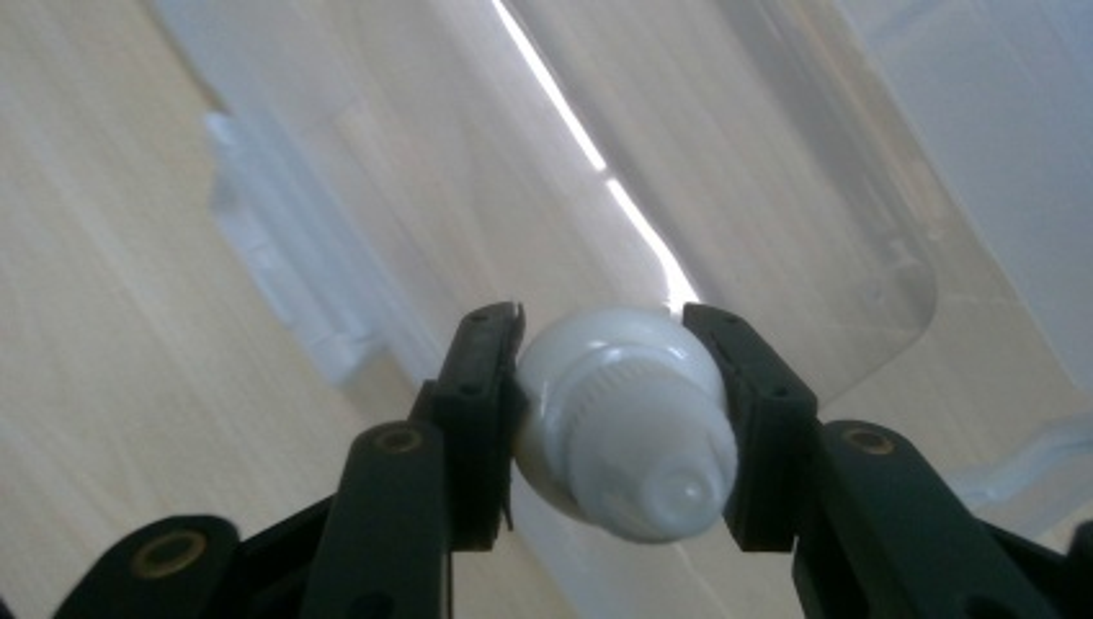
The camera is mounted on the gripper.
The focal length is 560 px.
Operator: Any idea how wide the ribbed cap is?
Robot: 0.021 metres
